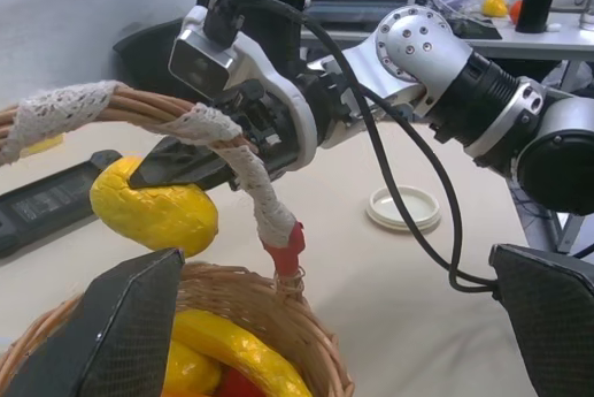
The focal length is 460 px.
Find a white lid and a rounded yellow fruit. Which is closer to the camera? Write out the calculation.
White lid: at (419, 203), depth ≈ 52.8 cm
Rounded yellow fruit: at (162, 218), depth ≈ 24.6 cm
Comparison: 24.6 < 52.8
Closer: rounded yellow fruit
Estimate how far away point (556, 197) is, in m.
0.295
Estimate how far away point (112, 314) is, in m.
0.066
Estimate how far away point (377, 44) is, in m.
0.305
